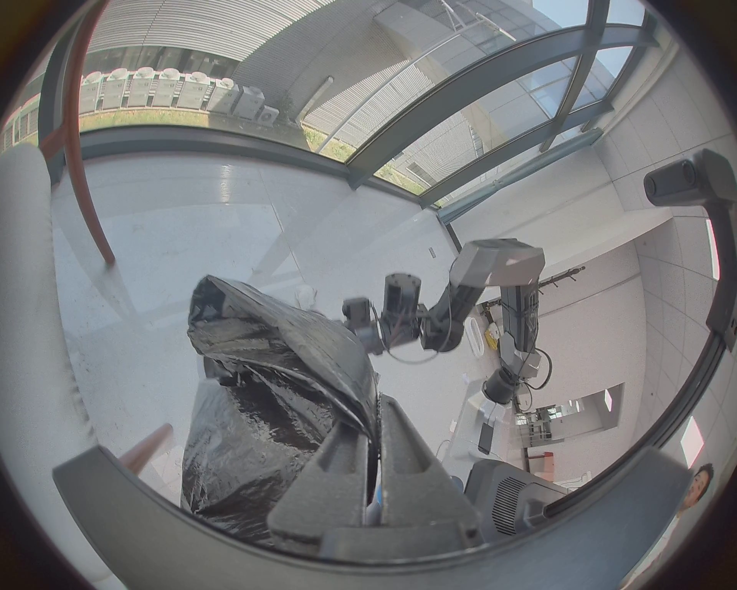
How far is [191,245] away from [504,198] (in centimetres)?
389.7

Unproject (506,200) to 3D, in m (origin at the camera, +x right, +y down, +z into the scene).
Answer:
(2.314, -1.604, 2.734)

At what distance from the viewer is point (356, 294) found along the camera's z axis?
878 mm

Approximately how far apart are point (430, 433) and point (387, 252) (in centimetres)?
108.0

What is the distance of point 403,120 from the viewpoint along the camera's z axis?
793 millimetres

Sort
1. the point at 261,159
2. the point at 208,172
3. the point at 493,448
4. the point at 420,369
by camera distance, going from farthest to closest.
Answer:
the point at 420,369 > the point at 261,159 > the point at 208,172 > the point at 493,448

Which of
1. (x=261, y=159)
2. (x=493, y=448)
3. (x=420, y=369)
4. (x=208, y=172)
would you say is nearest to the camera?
(x=493, y=448)

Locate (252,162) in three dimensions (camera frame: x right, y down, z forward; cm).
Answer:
(-46.7, -53.6, 63.5)

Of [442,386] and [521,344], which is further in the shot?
[442,386]

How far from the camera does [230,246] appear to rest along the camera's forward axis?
0.509m

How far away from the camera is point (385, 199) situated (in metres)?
1.486

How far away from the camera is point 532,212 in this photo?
2.573 m

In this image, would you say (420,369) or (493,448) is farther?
(420,369)

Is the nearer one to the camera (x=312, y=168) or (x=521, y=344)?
(x=521, y=344)

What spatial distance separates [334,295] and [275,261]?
0.261 metres

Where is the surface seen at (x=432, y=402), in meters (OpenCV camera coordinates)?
(0.369, 0.615, 1.038)

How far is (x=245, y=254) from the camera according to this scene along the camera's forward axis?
54.1 cm

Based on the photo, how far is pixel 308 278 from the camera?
0.698 meters

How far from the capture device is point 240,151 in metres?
0.582

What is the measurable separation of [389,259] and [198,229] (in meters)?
0.970

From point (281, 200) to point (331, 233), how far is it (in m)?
0.262

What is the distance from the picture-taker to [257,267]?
1.845 ft

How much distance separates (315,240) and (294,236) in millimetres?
100
